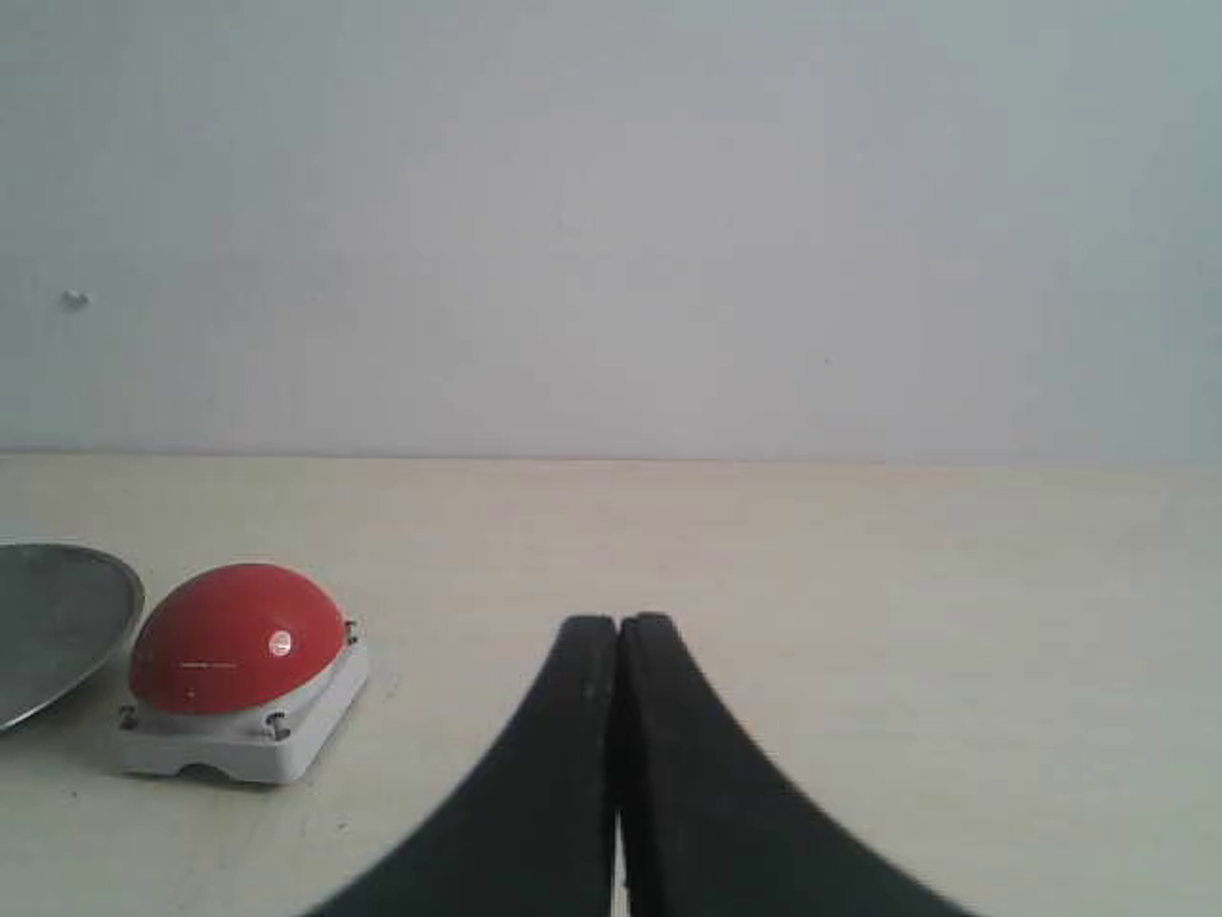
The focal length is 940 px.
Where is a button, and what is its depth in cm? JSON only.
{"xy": [239, 661], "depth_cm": 40.2}
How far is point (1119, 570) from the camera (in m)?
0.566
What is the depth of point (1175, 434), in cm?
69.1
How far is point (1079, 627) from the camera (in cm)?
51.0
